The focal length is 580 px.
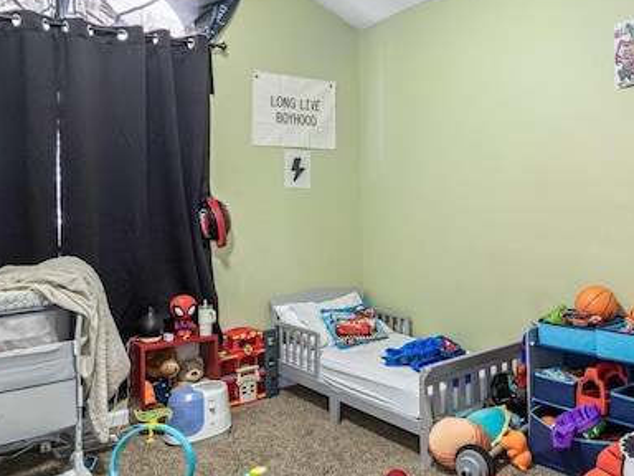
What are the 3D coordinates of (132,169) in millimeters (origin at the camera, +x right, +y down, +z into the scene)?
(-1028, -388, 3298)

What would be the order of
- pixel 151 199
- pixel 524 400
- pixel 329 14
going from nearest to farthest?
pixel 524 400 → pixel 151 199 → pixel 329 14

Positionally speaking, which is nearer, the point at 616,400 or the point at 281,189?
the point at 616,400

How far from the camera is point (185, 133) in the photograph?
348 cm

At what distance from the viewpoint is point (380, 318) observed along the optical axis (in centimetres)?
403

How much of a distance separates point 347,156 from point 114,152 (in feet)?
5.29

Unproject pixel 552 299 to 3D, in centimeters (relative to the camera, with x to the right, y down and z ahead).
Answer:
(123, 32, 296)

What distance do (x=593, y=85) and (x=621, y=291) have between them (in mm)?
999

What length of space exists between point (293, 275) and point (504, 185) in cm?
156

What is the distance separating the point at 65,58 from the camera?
10.2 ft

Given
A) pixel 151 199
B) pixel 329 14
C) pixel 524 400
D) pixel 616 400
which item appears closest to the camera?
pixel 616 400

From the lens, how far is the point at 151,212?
135 inches

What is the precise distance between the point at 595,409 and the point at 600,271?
69cm

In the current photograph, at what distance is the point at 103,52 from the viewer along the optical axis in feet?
10.5

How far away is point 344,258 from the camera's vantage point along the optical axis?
13.8ft

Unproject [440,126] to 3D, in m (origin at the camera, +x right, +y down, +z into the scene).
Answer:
(0.77, -0.70, 3.56)

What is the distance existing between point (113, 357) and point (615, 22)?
110 inches

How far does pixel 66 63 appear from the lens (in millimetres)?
3115

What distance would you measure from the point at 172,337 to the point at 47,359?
976 mm

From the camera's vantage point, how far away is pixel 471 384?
2.80 m

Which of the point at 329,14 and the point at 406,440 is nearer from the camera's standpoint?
the point at 406,440

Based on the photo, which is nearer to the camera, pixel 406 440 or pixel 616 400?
pixel 616 400

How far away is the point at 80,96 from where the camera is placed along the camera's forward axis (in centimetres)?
312
